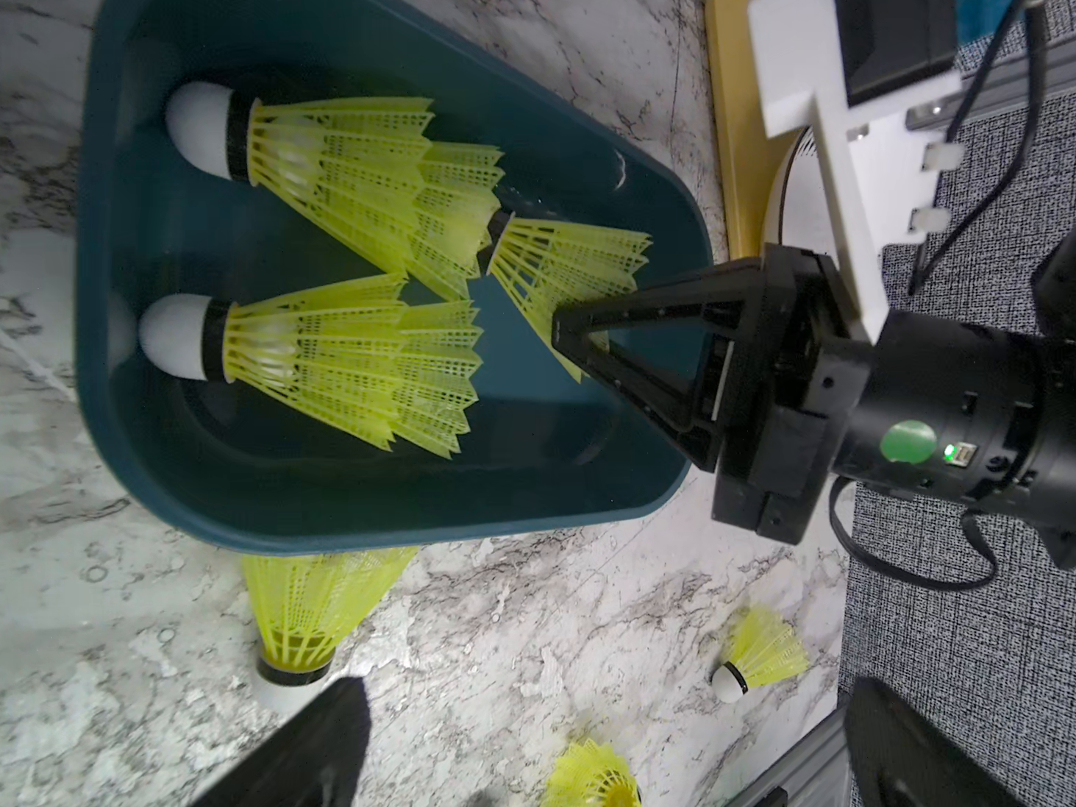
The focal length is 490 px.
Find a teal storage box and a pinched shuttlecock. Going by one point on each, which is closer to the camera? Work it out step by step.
Teal storage box: at (232, 466), depth ≈ 17.8 cm
Pinched shuttlecock: at (590, 806), depth ≈ 32.3 cm
Compare the depths: 17.8 < 32.3
Closer: teal storage box
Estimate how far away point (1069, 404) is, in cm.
13.4
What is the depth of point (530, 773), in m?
0.297
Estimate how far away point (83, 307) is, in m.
0.113
